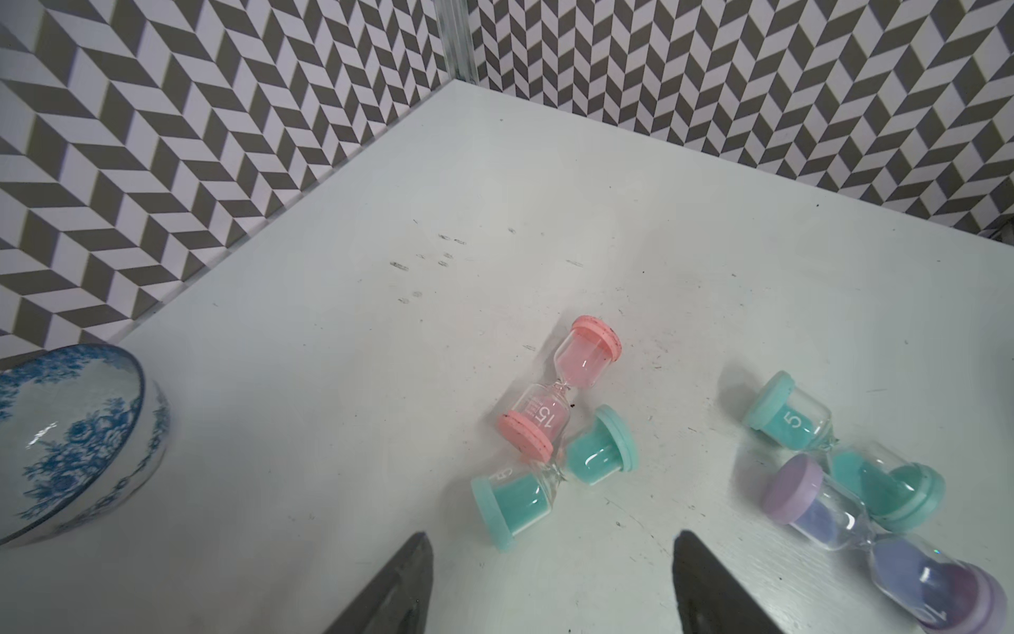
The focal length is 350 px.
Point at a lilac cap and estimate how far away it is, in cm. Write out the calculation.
Position in the image: (794, 490)
Edge pixels: (772, 520), (813, 459)
Size in pixels = √((813 - 772)² + (520 - 459)²) = 73 px
Physical size ≈ 4.2 cm
Depth = focal length · physical size / size in pixels = 350 · 4.2 / 73 = 20.1 cm
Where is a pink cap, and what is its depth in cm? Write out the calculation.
Position in the image: (593, 324)
Edge pixels: (577, 318), (621, 351)
Size in pixels = √((621 - 577)² + (351 - 318)²) = 55 px
Physical size ≈ 4.0 cm
Depth = focal length · physical size / size in pixels = 350 · 4.0 / 55 = 25.5 cm
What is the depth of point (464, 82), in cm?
58.6
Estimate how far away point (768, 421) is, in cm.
23.9
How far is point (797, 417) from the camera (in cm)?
23.3
